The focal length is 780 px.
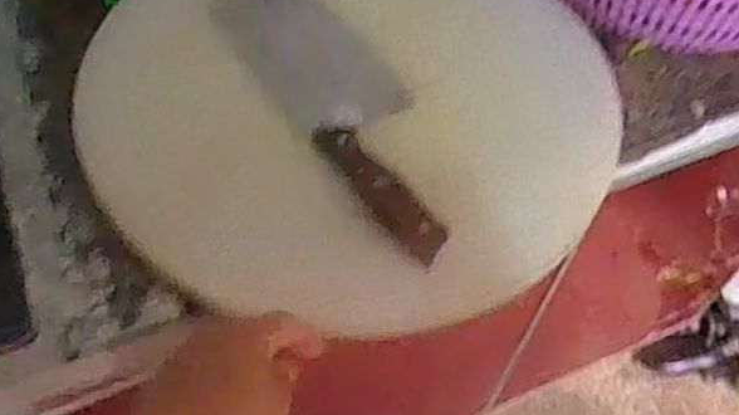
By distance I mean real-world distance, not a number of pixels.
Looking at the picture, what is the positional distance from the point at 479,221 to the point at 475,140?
6.6 centimetres

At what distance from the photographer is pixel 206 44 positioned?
546 mm

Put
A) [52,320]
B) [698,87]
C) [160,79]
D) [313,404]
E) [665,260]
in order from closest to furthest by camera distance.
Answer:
[52,320] → [160,79] → [698,87] → [313,404] → [665,260]

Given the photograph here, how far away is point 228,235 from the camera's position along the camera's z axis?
503 millimetres

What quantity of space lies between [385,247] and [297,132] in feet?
0.325

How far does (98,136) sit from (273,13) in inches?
6.43

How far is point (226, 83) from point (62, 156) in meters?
0.128

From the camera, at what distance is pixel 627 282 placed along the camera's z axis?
138.0 cm

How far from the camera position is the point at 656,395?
1269mm

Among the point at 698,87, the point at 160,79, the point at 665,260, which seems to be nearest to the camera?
the point at 160,79

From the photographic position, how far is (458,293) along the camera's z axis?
19.58 inches

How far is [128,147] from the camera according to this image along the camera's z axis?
20.01 inches

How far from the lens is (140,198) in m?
0.500

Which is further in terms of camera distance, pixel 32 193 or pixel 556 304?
pixel 556 304

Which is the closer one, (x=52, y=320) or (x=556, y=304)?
(x=52, y=320)

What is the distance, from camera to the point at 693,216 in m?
1.352

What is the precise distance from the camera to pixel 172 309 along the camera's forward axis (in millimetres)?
494

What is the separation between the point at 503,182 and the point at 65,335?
0.989 feet

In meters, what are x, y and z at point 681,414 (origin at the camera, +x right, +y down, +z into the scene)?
(0.498, 0.330, 1.256)

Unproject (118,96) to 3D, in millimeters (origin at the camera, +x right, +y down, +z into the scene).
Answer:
(-169, -75, 518)

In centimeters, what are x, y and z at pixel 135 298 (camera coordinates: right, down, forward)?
(-15.1, 5.9, 49.7)

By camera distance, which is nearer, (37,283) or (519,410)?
(37,283)

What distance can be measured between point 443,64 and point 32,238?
31.5cm
